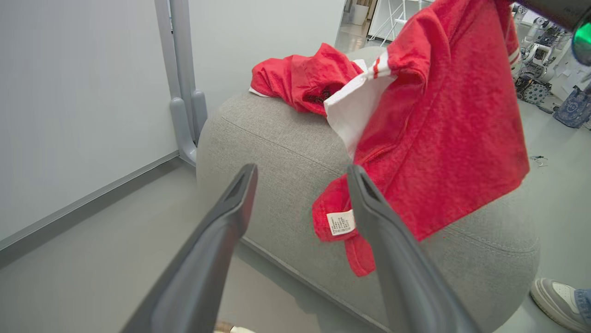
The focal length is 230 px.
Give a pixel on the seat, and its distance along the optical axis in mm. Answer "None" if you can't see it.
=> (277, 148), 335 mm
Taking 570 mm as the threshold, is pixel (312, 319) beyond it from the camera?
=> no
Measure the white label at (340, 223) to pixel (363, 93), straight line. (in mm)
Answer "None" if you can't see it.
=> 144 mm
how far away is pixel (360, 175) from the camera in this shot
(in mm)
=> 97 mm
